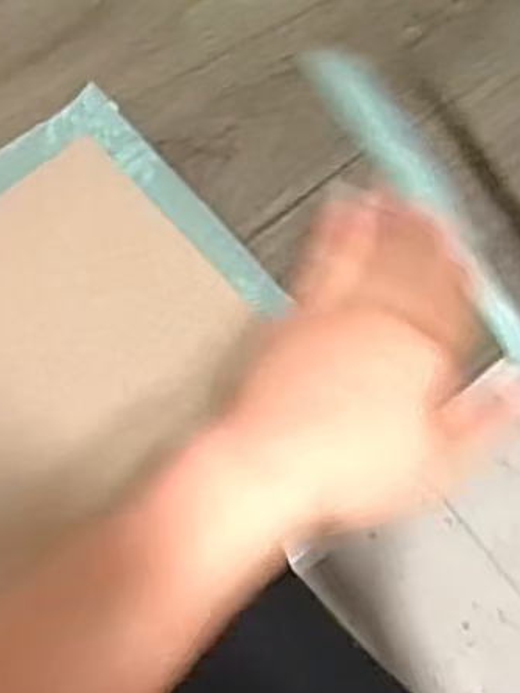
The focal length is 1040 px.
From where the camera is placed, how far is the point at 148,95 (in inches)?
20.52

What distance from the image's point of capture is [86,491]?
45.9 centimetres

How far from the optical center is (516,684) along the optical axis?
1108 millimetres

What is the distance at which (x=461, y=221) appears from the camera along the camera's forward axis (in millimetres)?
494

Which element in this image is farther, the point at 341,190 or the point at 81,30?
the point at 81,30

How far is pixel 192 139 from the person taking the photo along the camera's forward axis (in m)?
0.512

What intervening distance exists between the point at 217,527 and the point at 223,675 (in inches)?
11.08

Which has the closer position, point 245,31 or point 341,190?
point 341,190

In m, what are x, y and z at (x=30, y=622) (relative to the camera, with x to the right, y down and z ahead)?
(-0.074, 0.089, 0.343)

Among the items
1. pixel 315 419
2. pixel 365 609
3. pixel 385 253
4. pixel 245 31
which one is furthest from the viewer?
pixel 365 609

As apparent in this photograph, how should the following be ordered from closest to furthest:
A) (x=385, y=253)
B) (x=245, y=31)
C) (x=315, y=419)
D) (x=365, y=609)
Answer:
(x=315, y=419) → (x=385, y=253) → (x=245, y=31) → (x=365, y=609)

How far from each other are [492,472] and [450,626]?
172 millimetres

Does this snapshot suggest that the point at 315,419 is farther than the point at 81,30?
No

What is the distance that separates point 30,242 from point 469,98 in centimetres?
23.4

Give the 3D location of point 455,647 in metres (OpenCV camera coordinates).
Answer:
(0.209, 0.319, 1.121)

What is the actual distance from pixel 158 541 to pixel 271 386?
0.242ft

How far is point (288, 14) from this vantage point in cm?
54.4

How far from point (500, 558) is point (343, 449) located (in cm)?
81.6

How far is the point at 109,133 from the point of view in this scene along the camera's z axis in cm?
51.2

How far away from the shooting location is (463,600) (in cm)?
114.0

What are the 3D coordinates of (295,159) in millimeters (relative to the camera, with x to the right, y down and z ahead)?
(18, -92, 508)

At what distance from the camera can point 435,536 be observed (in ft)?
3.801

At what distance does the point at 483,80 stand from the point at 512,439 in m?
0.693
